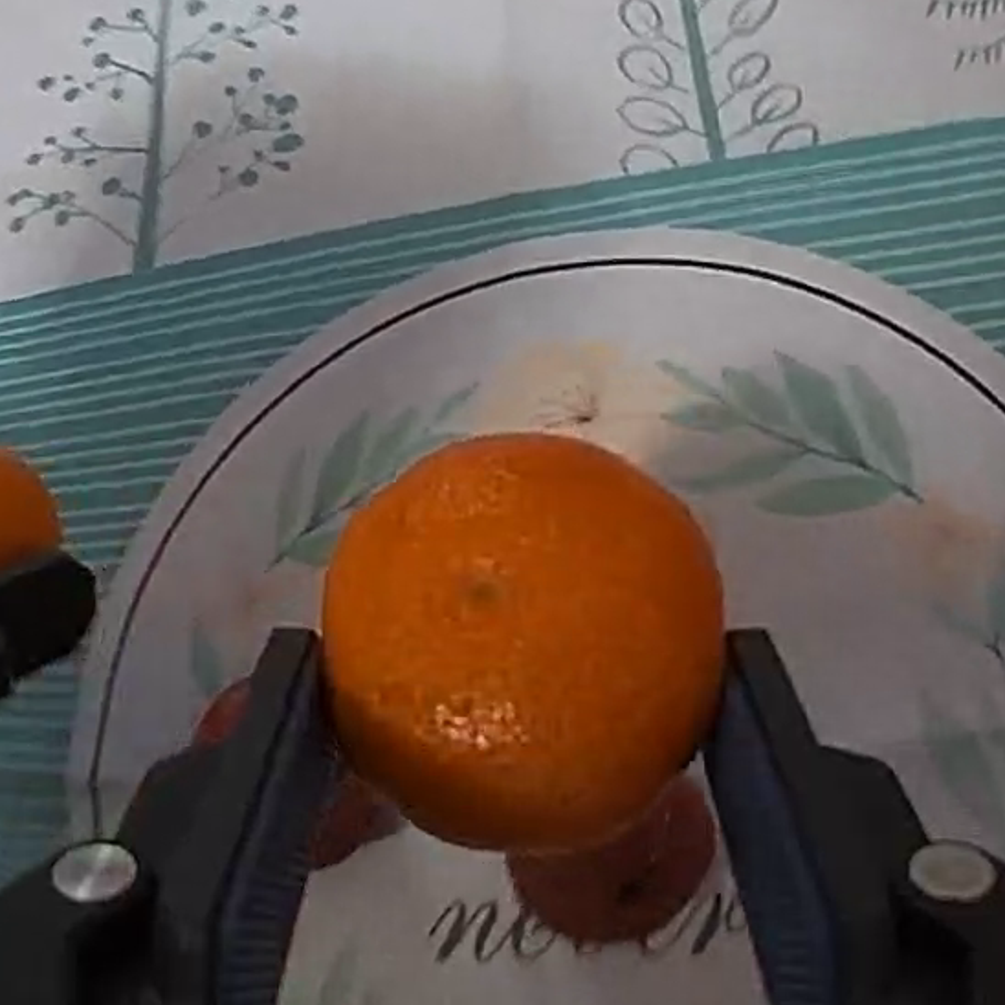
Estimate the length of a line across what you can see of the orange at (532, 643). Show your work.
Actual size: about 4.1 cm
Opposite edges: (325, 643), (721, 643)
Apparent size = 721 - 325 = 396 px
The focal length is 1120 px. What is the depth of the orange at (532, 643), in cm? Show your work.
Depth = focal length * actual size / apparent size = 1120 * 4.1 / 396 = 11.6 cm
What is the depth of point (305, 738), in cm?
10.4
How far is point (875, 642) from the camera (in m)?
0.17
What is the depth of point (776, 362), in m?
0.19
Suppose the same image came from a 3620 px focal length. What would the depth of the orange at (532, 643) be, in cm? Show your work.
Depth = focal length * actual size / apparent size = 3620 * 4.1 / 396 = 37.5 cm
